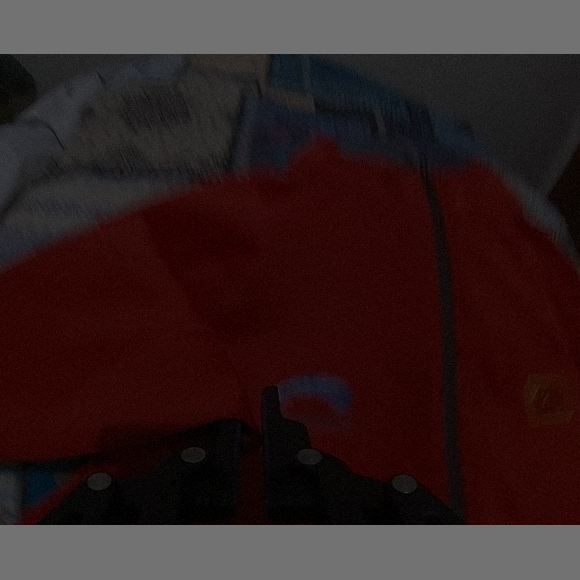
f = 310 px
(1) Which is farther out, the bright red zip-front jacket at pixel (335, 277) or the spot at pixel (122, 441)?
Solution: bright red zip-front jacket at pixel (335, 277)
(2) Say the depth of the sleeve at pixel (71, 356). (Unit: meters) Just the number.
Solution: 0.124
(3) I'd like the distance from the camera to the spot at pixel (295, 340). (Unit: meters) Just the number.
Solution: 0.188
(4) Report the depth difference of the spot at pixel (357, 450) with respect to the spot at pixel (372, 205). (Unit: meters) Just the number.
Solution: -0.063
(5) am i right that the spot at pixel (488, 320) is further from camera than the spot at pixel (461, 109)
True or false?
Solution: false
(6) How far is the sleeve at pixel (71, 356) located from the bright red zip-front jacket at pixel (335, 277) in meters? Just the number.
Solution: 0.167
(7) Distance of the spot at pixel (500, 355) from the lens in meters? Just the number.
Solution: 0.185
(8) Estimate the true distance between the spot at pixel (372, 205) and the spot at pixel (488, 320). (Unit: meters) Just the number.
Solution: 0.124
